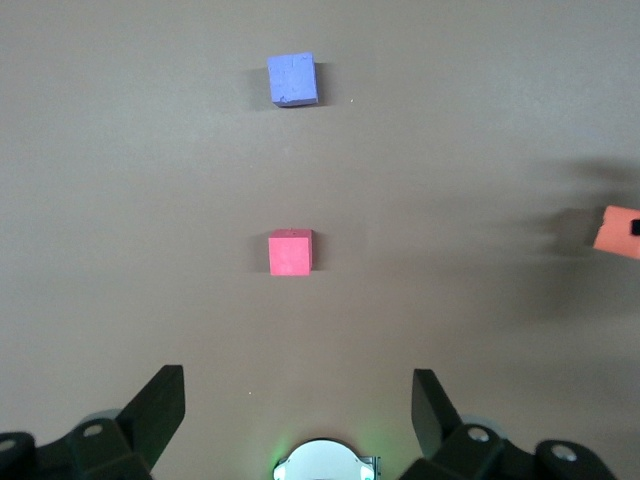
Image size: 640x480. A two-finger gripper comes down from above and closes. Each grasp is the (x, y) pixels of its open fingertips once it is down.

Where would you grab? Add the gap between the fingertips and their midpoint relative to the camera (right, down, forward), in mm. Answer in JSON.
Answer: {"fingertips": [[266, 250], [318, 250]], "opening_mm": 81, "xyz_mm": [-48, 10, 603]}

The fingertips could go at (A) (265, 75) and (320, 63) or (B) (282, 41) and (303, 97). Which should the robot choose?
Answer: A

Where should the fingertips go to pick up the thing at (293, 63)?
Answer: [[266, 85], [323, 79]]

